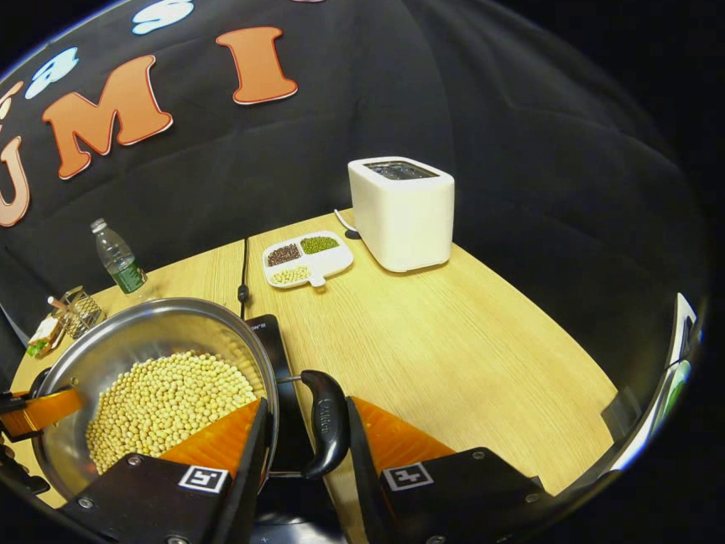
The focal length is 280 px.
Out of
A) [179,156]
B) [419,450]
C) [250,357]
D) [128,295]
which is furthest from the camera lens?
[179,156]

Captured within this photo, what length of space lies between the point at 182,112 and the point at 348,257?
1.807 feet

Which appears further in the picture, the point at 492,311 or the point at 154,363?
the point at 492,311

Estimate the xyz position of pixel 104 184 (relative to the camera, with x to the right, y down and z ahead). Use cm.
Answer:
(-61.6, -27.2, 39.8)

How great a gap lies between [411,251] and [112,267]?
1.671 ft

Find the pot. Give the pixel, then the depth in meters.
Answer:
(132, 337), 0.185 meters

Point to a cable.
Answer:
[244, 269]

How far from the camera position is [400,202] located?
330 mm

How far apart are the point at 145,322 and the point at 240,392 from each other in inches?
5.06

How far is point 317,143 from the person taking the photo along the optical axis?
1.983 feet

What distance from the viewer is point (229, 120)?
48.2 cm

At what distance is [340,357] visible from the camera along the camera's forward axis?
0.290 metres

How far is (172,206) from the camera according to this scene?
52.6cm

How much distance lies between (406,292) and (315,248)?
200 mm

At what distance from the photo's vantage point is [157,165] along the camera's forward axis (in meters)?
0.455

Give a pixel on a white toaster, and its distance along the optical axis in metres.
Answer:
(404,211), 0.336 metres

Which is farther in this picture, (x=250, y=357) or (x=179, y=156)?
(x=179, y=156)

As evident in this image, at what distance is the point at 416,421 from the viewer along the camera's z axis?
0.212m

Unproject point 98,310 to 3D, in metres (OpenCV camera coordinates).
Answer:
(-0.572, 0.091, 0.371)

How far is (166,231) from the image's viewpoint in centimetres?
54.8
